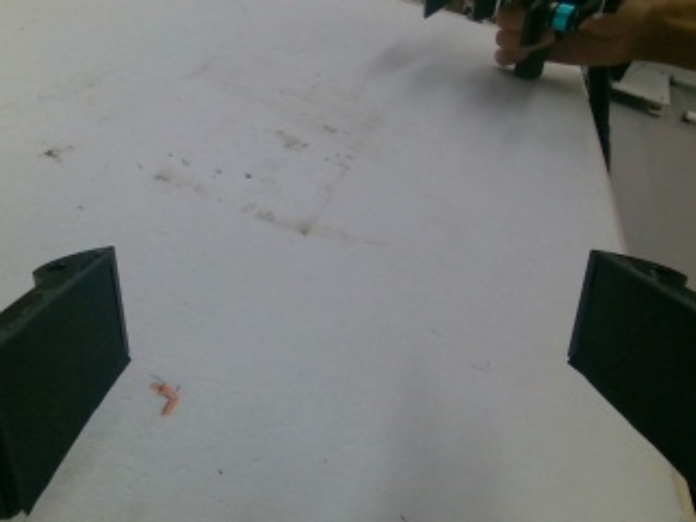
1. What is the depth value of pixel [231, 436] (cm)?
About 12.6 centimetres
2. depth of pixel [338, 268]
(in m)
About 0.187 metres
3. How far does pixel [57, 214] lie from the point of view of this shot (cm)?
About 17.2 centimetres
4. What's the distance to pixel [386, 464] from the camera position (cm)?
About 13.1 centimetres
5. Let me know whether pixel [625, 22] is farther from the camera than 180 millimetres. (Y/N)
Y
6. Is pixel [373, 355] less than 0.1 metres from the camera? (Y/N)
N
